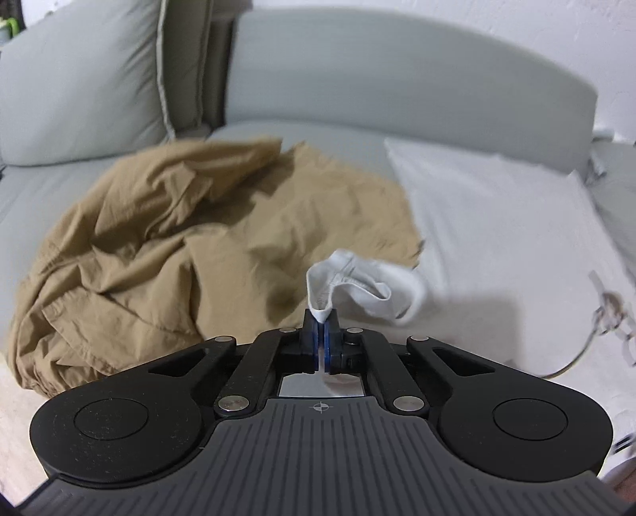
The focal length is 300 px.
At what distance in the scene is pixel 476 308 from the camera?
0.272 metres

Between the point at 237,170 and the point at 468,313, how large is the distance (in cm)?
31.3

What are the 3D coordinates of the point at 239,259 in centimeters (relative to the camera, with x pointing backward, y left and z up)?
(-19.5, 5.8, -0.7)

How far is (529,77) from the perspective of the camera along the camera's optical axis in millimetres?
467

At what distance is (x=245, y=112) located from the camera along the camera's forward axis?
641 millimetres

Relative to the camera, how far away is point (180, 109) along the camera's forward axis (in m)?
0.561

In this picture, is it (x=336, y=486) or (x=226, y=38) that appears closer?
(x=336, y=486)

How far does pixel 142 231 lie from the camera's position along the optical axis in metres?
0.283

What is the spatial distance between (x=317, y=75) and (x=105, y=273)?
22.66 inches

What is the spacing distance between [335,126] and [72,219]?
0.526 metres

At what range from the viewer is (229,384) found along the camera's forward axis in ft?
0.223

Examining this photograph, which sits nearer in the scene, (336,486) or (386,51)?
(336,486)

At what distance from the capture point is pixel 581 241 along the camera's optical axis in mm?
359

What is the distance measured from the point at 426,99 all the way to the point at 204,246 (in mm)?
561

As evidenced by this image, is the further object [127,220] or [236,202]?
[236,202]

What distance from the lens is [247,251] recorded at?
20.0 cm

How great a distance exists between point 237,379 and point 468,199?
44.4 centimetres

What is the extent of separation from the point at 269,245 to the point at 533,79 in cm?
67.7

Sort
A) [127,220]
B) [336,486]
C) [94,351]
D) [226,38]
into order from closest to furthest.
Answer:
[336,486]
[94,351]
[127,220]
[226,38]

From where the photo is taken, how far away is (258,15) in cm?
54.2

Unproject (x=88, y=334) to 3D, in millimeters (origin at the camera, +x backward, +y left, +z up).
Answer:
(-157, 171, -62)

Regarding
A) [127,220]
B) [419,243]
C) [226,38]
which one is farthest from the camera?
[226,38]

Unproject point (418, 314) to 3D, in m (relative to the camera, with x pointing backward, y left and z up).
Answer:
(-0.267, -0.088, -0.062)
